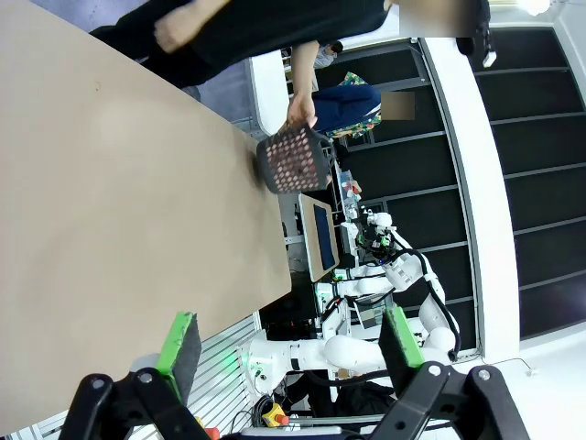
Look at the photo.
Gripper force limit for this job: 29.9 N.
Prompt: Tell me the distance between the camera and point [121, 318]. Measure in metres.
Response: about 0.47 m

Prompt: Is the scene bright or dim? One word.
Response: Bright

Prompt: Work out how far point [78, 16] is from the camera's viewpoint. Measure in metres.
Response: about 1.30 m

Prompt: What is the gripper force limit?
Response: The gripper force limit is 29.9 N.

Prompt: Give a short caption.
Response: A person in black holds a basket at the edge of a table in a robot lab, seen sideways from a gripper camera.

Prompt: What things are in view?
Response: A tan table, a dark perforated basket, people, white robot arms, dark windows and a black gripper with green pads are in view.

